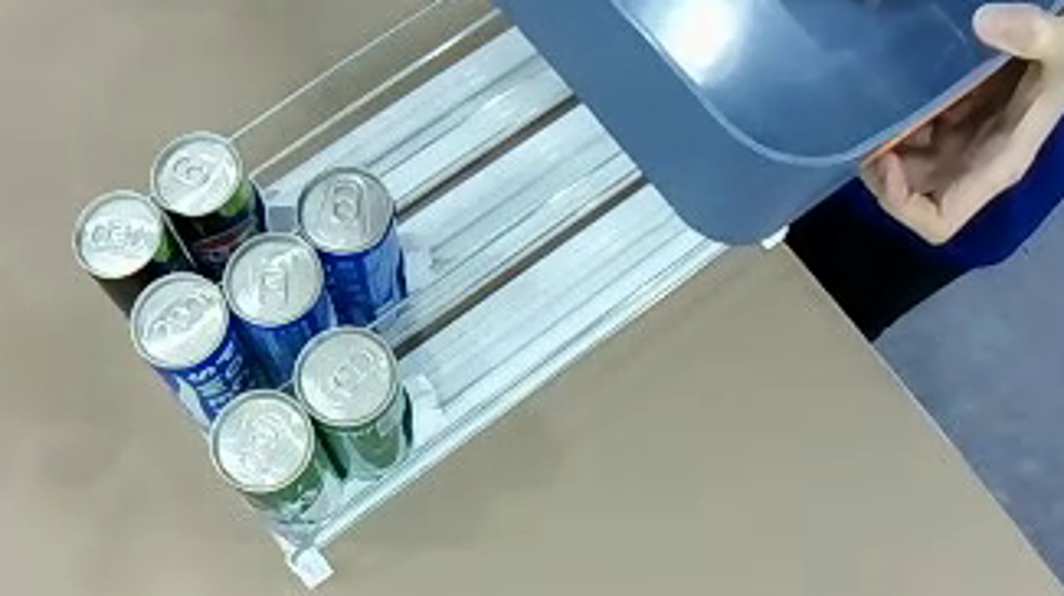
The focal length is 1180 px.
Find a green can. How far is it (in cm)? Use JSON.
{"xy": [348, 384], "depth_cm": 57.8}
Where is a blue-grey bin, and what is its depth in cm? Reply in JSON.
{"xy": [748, 80], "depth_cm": 52.4}
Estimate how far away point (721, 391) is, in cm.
72.2
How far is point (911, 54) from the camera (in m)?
0.524
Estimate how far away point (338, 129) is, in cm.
78.5
